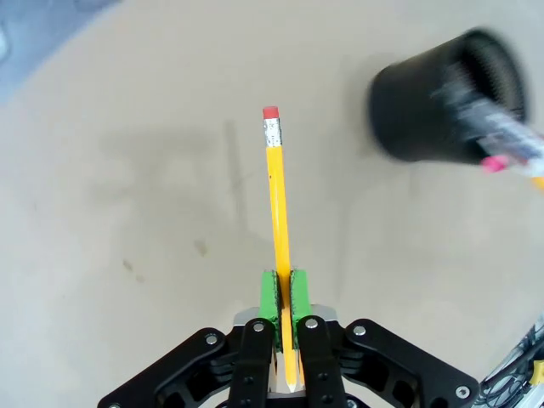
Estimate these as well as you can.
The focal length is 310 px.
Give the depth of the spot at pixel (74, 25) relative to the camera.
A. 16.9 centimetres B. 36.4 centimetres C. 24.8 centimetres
A
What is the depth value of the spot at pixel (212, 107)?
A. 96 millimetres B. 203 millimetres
B
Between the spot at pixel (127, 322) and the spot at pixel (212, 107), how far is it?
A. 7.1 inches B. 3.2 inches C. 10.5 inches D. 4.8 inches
A
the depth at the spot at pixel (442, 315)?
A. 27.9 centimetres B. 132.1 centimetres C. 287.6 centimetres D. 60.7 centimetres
A
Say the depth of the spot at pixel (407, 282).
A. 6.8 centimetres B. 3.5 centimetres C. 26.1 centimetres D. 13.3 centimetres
C
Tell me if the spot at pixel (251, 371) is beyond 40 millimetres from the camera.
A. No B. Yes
B
